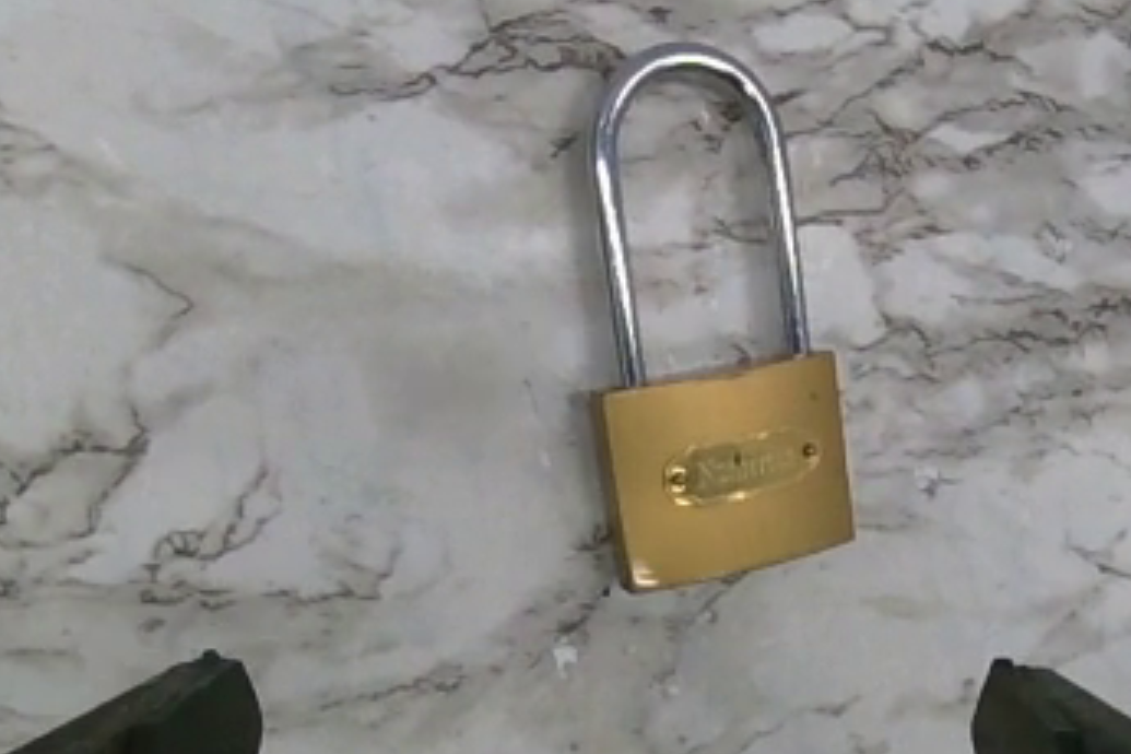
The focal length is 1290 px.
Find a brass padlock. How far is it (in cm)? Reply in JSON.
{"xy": [722, 467], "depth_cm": 28.2}
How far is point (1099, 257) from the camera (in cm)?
33.2
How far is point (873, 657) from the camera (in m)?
0.325
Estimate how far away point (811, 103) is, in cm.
29.5
